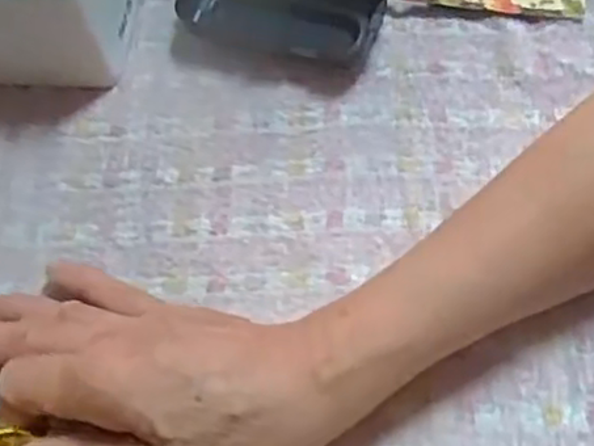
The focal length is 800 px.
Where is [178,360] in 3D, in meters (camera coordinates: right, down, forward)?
(-0.044, 0.051, 0.312)

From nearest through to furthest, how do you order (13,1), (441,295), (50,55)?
1. (441,295)
2. (13,1)
3. (50,55)

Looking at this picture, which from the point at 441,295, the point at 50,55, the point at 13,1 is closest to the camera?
the point at 441,295

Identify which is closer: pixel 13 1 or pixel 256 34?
pixel 13 1

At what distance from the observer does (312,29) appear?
0.433m

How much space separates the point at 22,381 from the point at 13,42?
177 millimetres

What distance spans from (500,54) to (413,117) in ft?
0.195

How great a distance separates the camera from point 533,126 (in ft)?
1.305

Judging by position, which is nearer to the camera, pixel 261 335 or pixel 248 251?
pixel 261 335

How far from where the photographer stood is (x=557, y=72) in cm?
40.6

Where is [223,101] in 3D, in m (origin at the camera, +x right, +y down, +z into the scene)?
(-0.039, -0.065, 0.429)

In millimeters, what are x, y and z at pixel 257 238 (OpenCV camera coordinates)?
(-19, 7, 394)

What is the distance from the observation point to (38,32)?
40.1cm

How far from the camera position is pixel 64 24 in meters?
0.394

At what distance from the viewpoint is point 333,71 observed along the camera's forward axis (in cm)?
42.7

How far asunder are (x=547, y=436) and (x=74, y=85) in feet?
0.972

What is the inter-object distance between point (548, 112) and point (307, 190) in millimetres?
129

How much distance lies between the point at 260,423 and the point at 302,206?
0.126 metres

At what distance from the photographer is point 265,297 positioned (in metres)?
0.382

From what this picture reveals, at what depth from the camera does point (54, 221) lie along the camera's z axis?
1.348 feet

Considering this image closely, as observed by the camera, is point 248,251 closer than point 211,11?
Yes

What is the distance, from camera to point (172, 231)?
40.2 centimetres

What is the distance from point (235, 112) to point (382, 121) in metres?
0.078
